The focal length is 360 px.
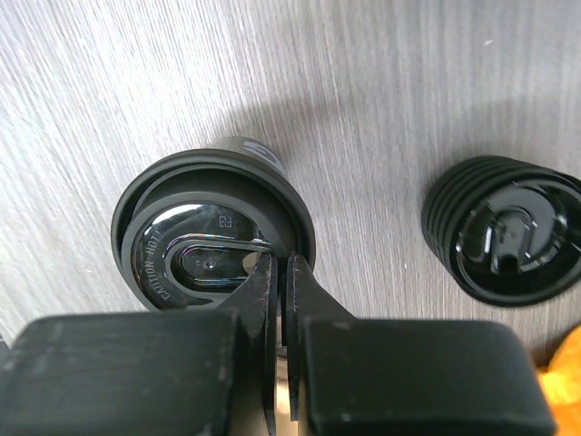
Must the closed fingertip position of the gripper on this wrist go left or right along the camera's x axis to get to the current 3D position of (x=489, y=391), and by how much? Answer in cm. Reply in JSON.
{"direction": "right", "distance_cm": 2.0}

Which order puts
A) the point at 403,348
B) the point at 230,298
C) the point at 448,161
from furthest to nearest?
the point at 448,161 → the point at 230,298 → the point at 403,348

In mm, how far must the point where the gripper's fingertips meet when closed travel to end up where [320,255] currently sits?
153

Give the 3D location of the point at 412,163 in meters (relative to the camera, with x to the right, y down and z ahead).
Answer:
(0.091, -0.040, 0.268)

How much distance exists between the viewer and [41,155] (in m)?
0.257

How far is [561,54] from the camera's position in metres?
0.239

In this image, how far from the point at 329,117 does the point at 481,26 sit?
0.113 m

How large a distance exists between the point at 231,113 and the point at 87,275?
187 mm

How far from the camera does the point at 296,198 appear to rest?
14.3cm

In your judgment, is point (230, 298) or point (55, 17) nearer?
point (230, 298)

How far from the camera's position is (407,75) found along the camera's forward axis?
242mm

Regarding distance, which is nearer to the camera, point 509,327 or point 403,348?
point 403,348

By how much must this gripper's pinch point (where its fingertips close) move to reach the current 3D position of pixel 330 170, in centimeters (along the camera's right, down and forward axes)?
(3.2, -5.4, 11.9)

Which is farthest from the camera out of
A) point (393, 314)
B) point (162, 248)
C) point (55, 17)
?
point (393, 314)

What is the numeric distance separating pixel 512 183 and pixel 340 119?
0.116m

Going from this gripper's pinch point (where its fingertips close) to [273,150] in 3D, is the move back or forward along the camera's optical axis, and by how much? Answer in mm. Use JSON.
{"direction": "forward", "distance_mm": 111}

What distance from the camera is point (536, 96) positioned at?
250 mm

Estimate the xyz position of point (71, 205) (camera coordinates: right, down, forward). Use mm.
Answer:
(-172, -9, 274)

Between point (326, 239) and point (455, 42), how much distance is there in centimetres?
16.7

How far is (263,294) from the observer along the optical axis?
0.310 ft

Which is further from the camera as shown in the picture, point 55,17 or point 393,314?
point 393,314

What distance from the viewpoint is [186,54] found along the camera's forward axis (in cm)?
23.2

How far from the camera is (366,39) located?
0.232m

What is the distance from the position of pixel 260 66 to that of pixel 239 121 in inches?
1.55

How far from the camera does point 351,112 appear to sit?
0.251 m

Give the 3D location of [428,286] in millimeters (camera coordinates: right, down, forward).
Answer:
(121, 61, 314)
